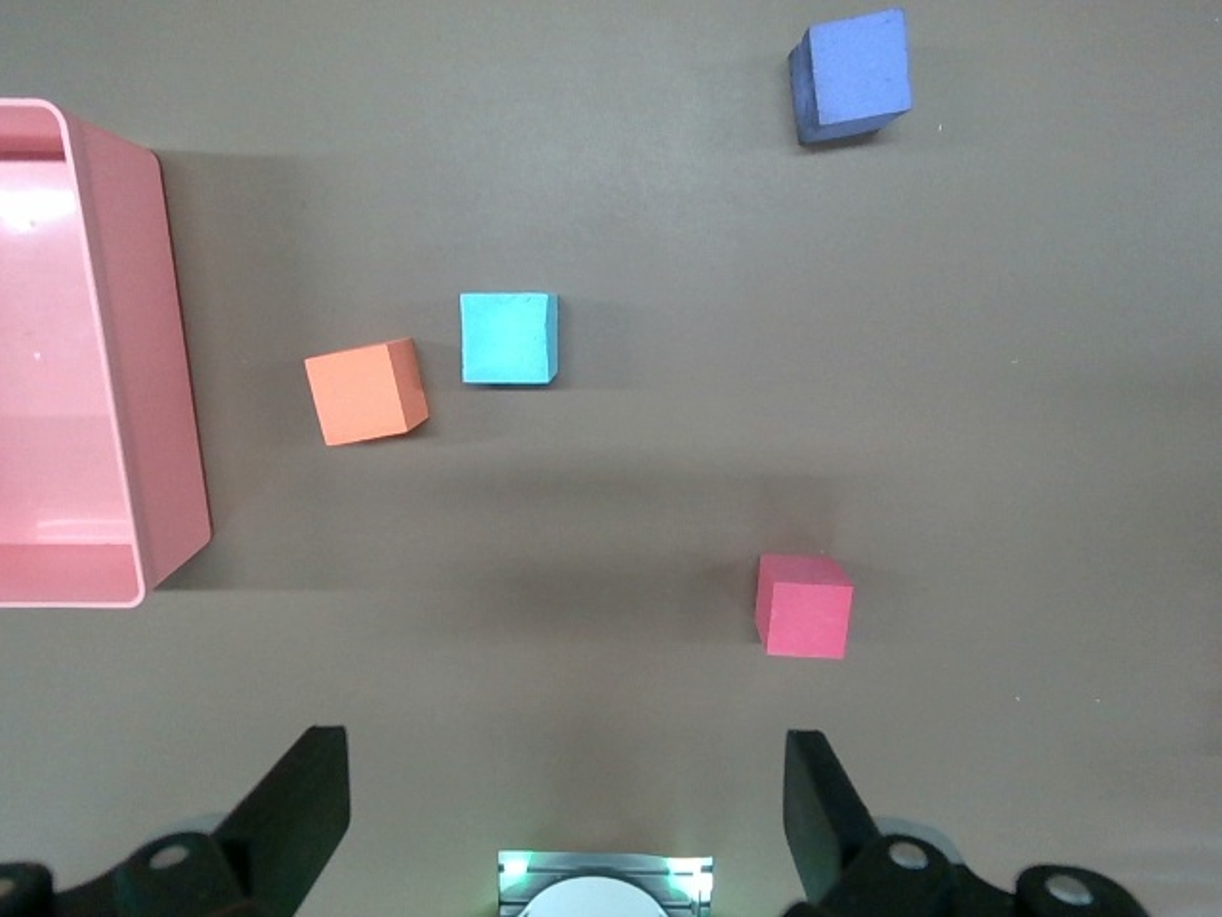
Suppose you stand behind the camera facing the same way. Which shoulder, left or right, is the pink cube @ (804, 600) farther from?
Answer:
left
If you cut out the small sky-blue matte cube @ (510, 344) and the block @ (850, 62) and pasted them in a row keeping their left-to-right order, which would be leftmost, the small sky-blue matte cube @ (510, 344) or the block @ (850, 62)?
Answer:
the small sky-blue matte cube
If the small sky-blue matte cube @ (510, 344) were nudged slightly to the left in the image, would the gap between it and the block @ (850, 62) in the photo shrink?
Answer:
no
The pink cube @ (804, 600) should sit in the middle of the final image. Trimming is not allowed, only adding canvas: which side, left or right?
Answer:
right
